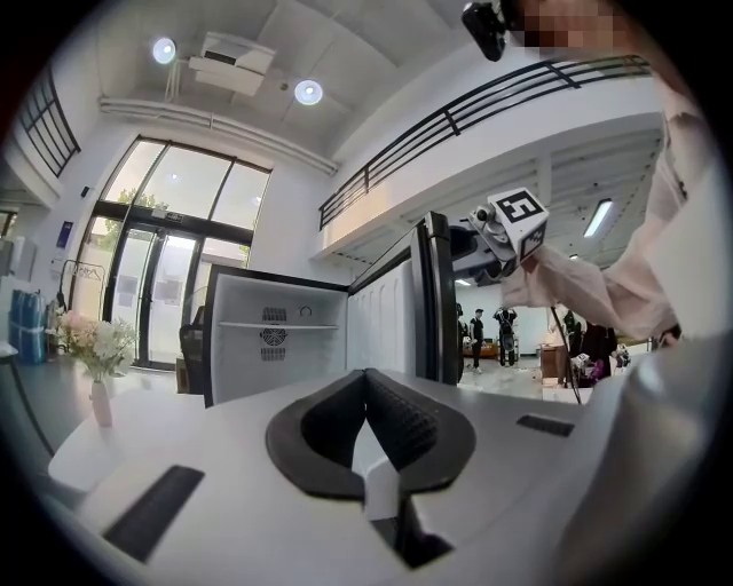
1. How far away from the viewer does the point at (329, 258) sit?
Roughly 3.9m
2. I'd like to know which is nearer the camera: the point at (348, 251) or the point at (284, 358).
The point at (284, 358)
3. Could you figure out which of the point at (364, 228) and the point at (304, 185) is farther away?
The point at (304, 185)
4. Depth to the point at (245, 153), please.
Roughly 2.9m
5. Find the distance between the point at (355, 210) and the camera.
Roughly 2.5m
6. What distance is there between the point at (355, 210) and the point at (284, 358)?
Roughly 2.3m
